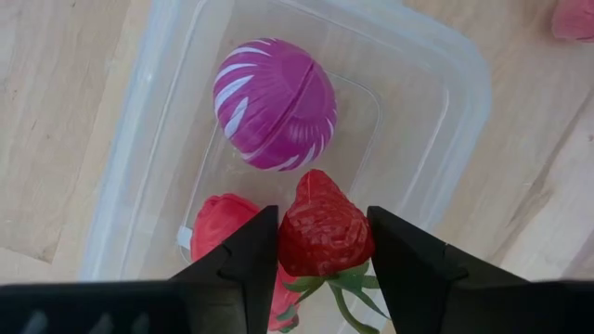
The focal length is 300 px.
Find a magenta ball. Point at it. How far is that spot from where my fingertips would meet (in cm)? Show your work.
Where the fingertips would meet: pixel (327, 222), depth: about 11.0 cm
Magenta ball: pixel (274, 101), depth: about 11.3 cm
Forward = object depth - fingertip depth = 11.3 - 11.0 = 0.3 cm
Right of the fingertips: about -2.0 cm
Down from the fingertips: about -4.5 cm
Straight-line distance = sqrt(forward^2 + right^2 + down^2) = sqrt(0.3^2 + (-2.0)^2 + (-4.5)^2) = 4.9 cm
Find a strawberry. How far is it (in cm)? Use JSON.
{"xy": [326, 232], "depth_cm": 8.9}
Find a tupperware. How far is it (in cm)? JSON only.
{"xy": [445, 101], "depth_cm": 15.7}
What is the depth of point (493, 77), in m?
0.154
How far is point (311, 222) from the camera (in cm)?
9.1
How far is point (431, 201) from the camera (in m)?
0.168
